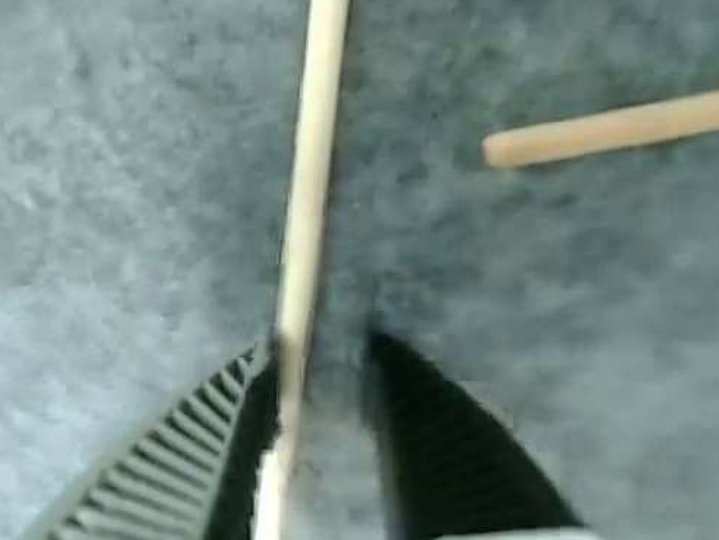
how far the point at (210, 423) from the point at (52, 75)
Use inches. Number only. -> 3
Estimate depth: the point at (590, 297). Use inches. Number only. -> 5
What is the distance between the point at (69, 203) and the point at (637, 114), measured point to point (inches)? Number only. -> 4
distance from camera to the point at (69, 203) (inches)? Number only. -> 5
